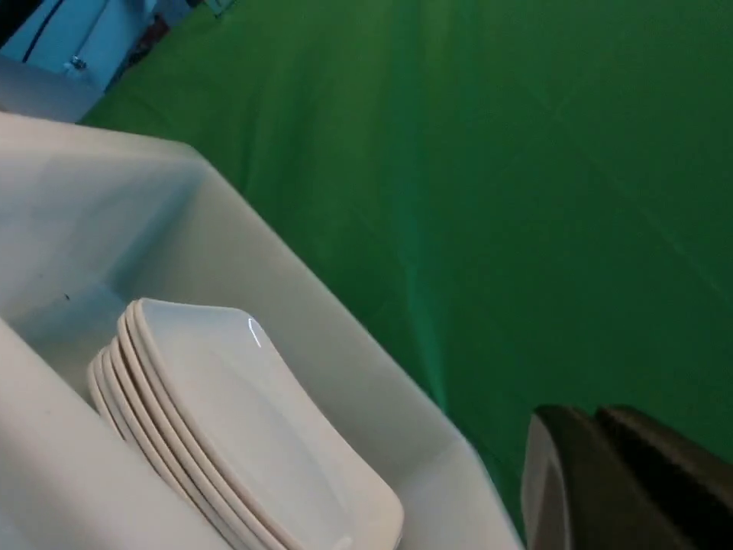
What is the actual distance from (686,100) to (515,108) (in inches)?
5.56

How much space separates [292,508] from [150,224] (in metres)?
0.289

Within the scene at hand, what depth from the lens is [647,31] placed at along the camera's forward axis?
24.21 inches

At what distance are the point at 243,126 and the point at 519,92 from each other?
25.9 cm

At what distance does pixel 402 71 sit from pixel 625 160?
216 millimetres

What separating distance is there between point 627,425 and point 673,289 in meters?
0.586

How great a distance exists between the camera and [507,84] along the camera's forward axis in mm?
645

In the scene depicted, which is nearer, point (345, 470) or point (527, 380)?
point (345, 470)

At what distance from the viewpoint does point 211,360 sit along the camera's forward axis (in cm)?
49.6

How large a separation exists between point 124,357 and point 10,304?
0.244 ft

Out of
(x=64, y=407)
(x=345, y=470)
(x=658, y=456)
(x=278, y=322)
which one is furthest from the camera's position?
(x=278, y=322)

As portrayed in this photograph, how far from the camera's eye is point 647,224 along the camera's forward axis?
64.0 centimetres

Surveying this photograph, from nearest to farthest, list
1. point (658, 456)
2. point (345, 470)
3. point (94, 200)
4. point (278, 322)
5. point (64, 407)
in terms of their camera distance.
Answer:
point (658, 456), point (64, 407), point (94, 200), point (345, 470), point (278, 322)

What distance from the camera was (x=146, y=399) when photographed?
1.299ft

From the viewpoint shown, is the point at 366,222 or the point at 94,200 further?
the point at 366,222

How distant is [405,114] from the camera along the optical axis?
2.144 ft

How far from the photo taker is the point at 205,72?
26.24 inches

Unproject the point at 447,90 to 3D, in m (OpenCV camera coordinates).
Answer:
(0.075, -0.172, 0.653)

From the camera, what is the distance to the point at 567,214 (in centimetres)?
65.0

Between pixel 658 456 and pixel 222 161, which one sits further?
pixel 222 161

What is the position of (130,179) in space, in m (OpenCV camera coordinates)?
(-0.156, -0.064, 0.449)

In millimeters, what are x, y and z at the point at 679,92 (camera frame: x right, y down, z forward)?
(269, -157, 617)

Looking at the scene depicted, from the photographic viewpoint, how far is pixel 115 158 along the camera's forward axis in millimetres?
400
